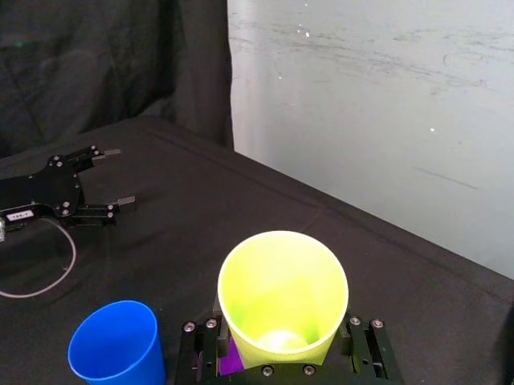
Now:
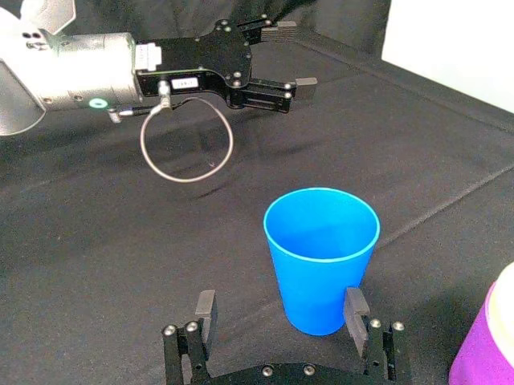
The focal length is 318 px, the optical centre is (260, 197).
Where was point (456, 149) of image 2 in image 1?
[266, 222]
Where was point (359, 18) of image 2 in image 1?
[209, 107]
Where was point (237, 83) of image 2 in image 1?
[65, 211]
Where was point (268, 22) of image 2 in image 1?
[97, 152]
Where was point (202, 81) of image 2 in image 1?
[37, 211]
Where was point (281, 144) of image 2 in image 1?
[131, 238]
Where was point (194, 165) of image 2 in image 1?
[49, 272]
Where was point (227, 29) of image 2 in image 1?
[58, 164]
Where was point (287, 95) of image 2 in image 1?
[110, 214]
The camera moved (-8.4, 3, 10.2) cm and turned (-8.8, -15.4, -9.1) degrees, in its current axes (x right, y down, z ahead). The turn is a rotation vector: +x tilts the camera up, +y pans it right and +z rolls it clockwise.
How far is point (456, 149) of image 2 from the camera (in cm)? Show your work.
In image 1: (266, 222)
Lens distortion: small
With the camera's turn undone = (266, 222) rotated by (8.8, 15.4, 9.1) degrees = (354, 181)
Disparity in x = 354 - 456 = -102 px
Pixels from centre = 354 - 260 = 94 px
Depth = (focal length * move right - pixels from centre * move ahead) / disparity = (318 * (-8.4) - 94 * 10.2) / (-102) = (-2671.2 - 958.8) / (-102) = -3630 / (-102) = 35.6 cm
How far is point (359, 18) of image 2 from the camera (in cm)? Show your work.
In image 1: (209, 107)
Lens distortion: small
With the camera's turn undone = (209, 107) rotated by (8.8, 15.4, 9.1) degrees = (314, 51)
Disparity in x = 314 - 359 = -45 px
Pixels from centre = 314 - 260 = 54 px
Depth = (focal length * move right - pixels from centre * move ahead) / disparity = (318 * (-8.4) - 54 * 10.2) / (-45) = (-2671.2 - 550.8) / (-45) = -3222 / (-45) = 71.6 cm
